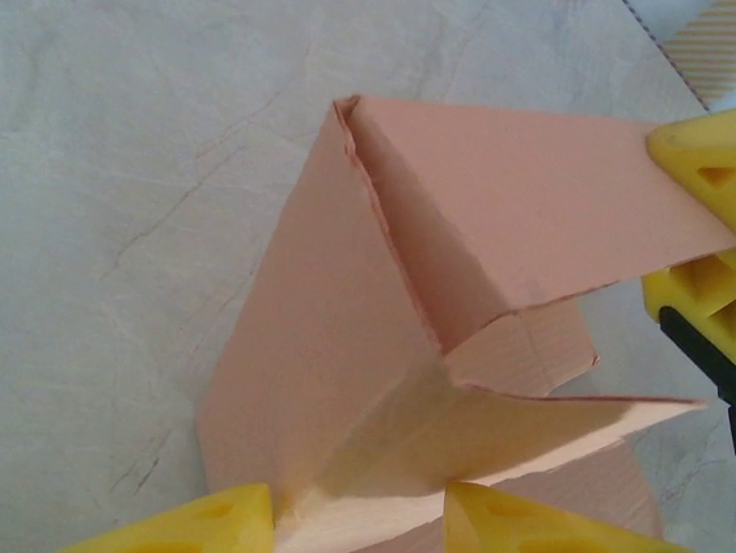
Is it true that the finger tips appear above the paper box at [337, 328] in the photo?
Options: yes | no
no
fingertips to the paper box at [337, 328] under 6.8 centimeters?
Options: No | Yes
Yes
